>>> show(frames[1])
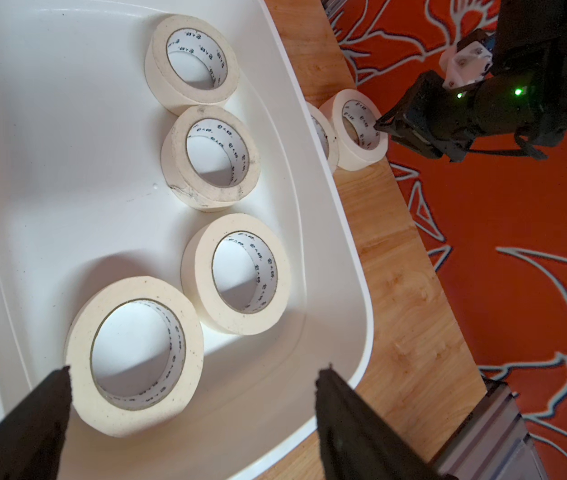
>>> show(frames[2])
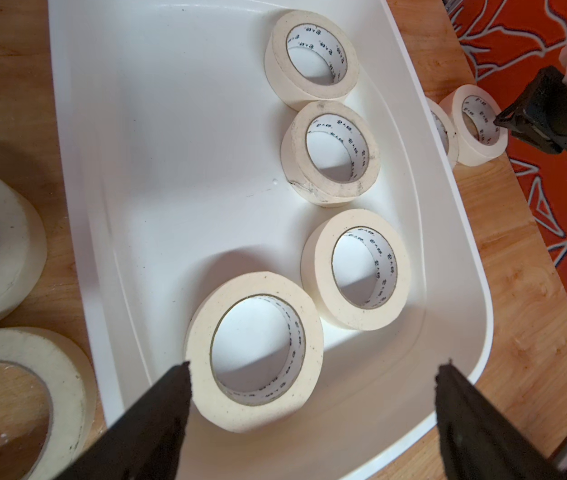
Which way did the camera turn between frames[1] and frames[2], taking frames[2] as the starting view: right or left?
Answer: Right.
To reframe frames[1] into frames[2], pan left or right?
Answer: Left.
